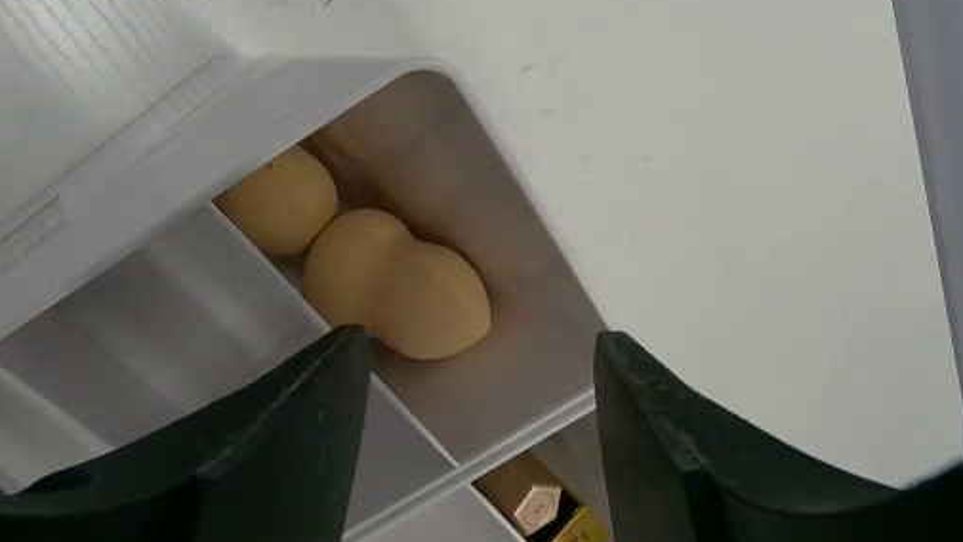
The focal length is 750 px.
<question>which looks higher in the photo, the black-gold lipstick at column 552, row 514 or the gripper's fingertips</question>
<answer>the gripper's fingertips</answer>
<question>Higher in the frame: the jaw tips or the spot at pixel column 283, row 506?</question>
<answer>the jaw tips</answer>
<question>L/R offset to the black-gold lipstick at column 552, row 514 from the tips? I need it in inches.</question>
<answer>0.7 to the right</answer>
